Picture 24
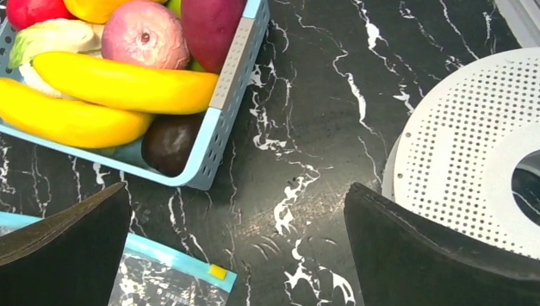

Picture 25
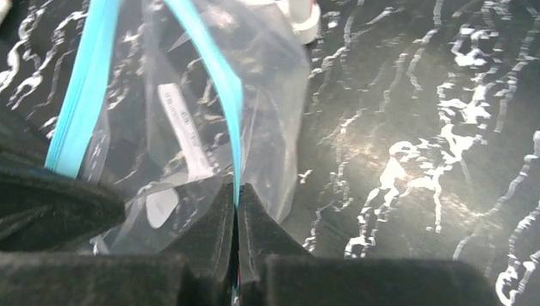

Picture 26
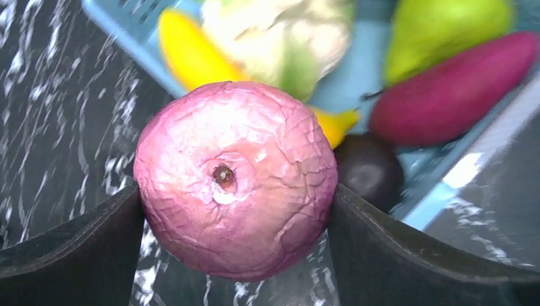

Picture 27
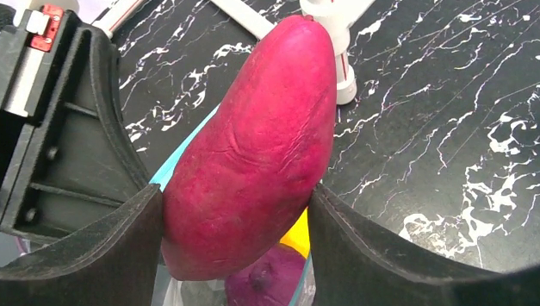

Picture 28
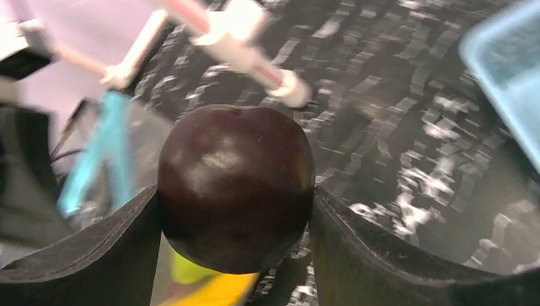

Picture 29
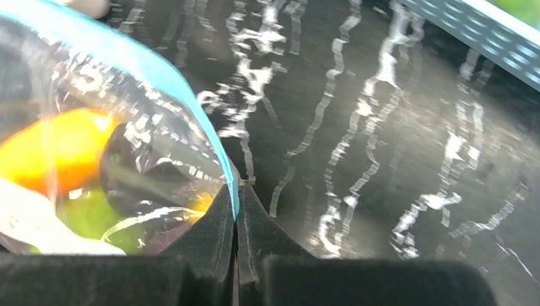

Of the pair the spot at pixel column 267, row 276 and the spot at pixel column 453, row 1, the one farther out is the spot at pixel column 453, row 1.
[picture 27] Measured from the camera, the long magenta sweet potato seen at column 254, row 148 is 11 centimetres away.
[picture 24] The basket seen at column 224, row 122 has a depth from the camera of 30 centimetres.
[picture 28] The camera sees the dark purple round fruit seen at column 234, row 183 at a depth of 12 centimetres.
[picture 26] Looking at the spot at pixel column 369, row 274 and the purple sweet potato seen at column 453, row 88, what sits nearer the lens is the spot at pixel column 369, row 274.
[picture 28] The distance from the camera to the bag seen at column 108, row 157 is 24 centimetres.
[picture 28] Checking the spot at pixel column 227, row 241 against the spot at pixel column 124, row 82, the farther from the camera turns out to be the spot at pixel column 124, row 82.
